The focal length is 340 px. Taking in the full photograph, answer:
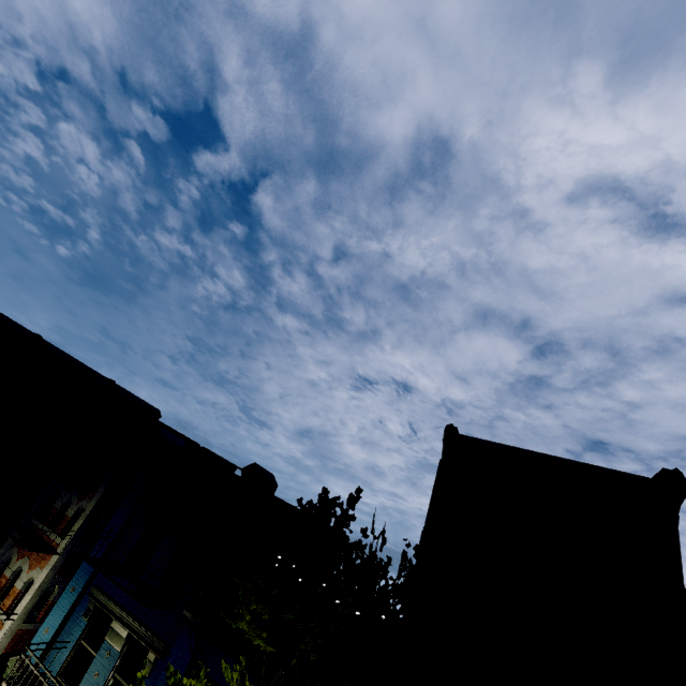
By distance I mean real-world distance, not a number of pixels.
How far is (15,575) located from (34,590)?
1.92 meters

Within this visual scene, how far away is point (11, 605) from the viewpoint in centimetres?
1221

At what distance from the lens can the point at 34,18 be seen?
7506 cm

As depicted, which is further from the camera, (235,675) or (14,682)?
(14,682)

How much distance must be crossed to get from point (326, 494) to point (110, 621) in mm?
10389

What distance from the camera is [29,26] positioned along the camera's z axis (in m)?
75.2

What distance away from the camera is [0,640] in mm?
11305

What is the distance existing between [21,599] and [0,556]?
7.62 ft

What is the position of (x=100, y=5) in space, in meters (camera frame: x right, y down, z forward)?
(-56.14, -77.95, 79.31)

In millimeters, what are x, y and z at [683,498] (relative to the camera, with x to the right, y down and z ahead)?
(7546, 3458, 7605)

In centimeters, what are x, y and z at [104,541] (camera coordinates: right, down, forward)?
(-775, 646, 1115)

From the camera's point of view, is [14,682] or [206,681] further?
[14,682]

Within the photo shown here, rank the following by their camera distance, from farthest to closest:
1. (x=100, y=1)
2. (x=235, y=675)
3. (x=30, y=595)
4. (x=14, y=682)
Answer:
(x=100, y=1) > (x=30, y=595) > (x=14, y=682) > (x=235, y=675)

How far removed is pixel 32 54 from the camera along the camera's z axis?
7794 cm

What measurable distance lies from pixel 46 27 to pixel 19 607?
383 feet

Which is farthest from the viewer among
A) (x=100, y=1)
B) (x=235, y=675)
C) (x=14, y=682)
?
(x=100, y=1)

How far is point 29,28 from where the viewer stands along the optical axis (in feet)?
247

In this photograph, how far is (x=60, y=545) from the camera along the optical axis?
12.8 m

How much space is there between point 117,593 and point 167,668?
22.3 feet

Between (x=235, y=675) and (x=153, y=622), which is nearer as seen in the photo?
(x=235, y=675)

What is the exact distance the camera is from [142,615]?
10.3 meters

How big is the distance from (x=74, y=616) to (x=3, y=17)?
11727cm

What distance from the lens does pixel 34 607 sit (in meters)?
12.3
